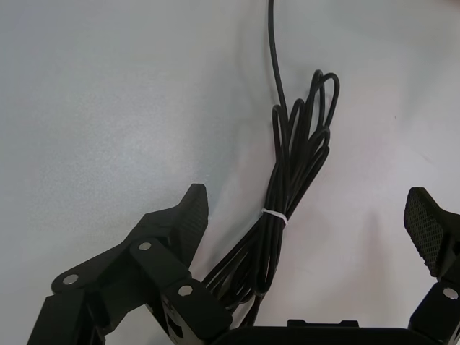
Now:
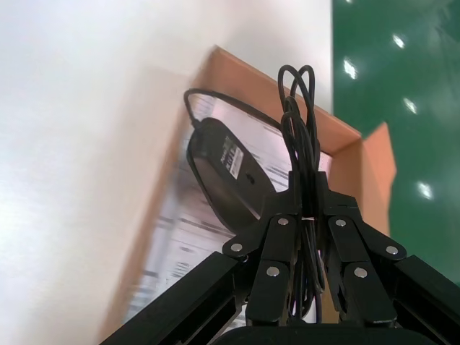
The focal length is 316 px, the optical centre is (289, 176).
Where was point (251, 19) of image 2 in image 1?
out of view
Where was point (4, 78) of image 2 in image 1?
out of view
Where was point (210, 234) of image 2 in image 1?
out of view
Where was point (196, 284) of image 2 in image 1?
on the gripper
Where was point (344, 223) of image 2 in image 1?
on the gripper
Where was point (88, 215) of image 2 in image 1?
out of view
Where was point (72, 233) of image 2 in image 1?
out of view
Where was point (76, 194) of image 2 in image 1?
out of view
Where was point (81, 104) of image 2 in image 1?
out of view
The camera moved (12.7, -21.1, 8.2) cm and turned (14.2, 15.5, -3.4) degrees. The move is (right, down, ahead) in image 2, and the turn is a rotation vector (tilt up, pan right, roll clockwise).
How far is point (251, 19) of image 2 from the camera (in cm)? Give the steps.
Same point in image 1: out of view, so can't triangulate
Estimated depth: about 34.1 cm
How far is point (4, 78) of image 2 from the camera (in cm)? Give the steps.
Same point in image 1: out of view, so can't triangulate
Estimated depth: about 20.3 cm
